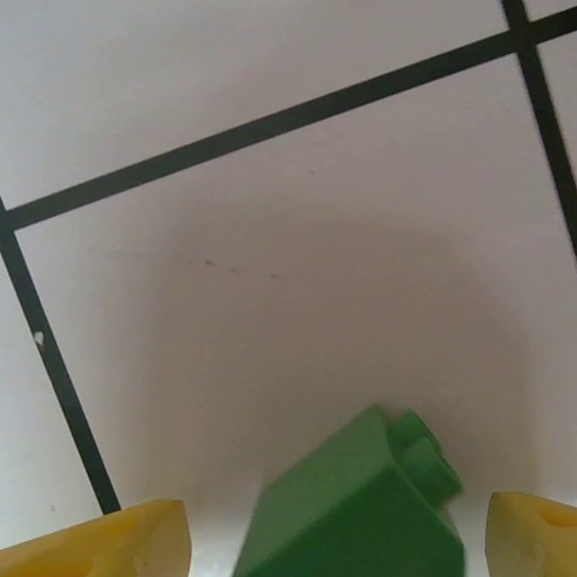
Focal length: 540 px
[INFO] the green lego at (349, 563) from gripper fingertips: 20 mm
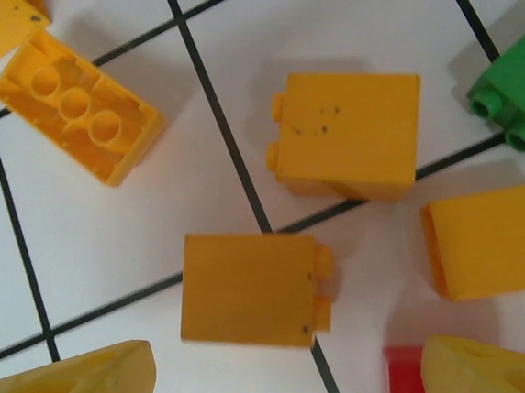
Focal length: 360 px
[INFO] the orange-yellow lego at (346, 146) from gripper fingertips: 60 mm
